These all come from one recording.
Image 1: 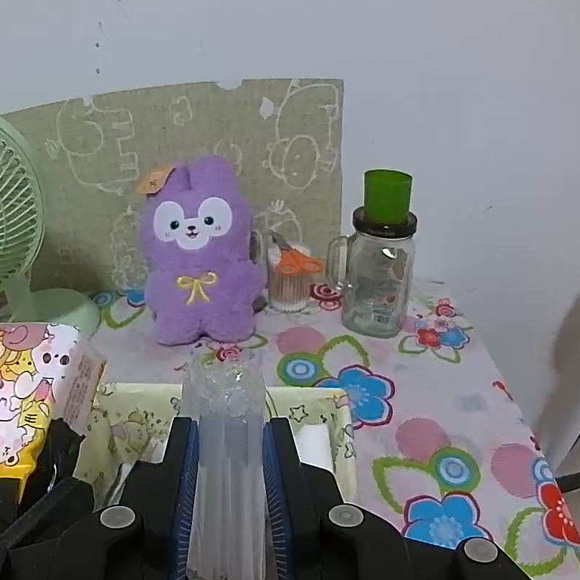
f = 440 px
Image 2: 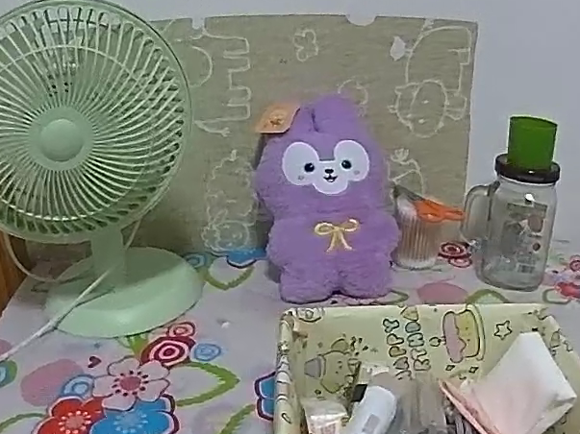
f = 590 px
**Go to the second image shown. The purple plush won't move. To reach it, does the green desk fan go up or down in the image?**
Down

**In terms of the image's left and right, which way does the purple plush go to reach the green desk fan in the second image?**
Left

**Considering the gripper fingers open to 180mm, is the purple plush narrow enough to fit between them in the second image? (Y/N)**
Y

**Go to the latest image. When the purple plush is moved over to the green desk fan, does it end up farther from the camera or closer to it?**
Closer

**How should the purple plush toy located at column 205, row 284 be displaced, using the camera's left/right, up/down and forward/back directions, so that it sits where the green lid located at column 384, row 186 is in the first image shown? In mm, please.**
Right by 182mm, then up by 95mm, then back by 70mm

